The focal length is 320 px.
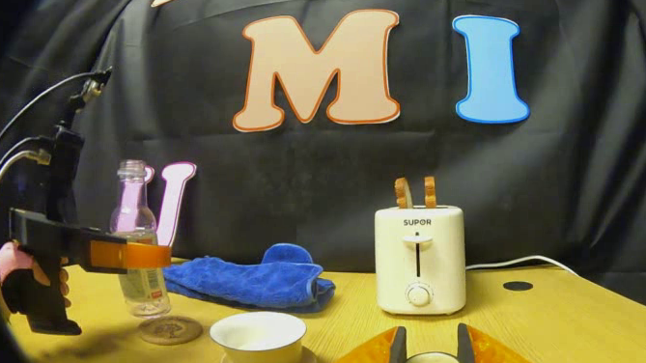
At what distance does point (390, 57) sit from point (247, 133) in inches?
15.01

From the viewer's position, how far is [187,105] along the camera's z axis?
2.546 feet

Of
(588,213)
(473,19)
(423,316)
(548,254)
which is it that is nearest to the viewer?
(423,316)

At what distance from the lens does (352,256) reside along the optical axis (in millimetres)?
673

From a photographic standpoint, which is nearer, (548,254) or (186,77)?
(548,254)

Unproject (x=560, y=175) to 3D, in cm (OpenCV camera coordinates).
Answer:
(48.2, -2.1, 49.7)

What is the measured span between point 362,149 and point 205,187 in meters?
0.416

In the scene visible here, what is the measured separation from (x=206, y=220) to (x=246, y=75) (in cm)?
41.0

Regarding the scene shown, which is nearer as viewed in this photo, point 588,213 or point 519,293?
point 519,293

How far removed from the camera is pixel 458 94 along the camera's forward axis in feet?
1.951

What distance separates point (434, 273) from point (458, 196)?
27.9 cm

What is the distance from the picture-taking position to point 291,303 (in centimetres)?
41.7

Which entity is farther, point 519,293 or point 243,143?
point 243,143

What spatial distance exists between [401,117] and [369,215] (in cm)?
25.1

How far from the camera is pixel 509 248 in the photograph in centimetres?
55.0

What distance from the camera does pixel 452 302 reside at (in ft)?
1.191

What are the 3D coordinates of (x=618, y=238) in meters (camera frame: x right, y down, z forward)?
(0.614, 0.141, 0.422)

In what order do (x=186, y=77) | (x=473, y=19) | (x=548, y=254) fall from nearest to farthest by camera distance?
(x=548, y=254) < (x=473, y=19) < (x=186, y=77)

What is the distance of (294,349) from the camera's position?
0.761ft

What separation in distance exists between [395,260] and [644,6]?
0.928 m

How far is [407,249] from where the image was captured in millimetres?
388

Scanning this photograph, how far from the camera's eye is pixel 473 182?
0.578 m

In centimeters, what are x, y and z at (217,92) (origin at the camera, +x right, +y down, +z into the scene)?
(-28.9, -25.3, 74.9)
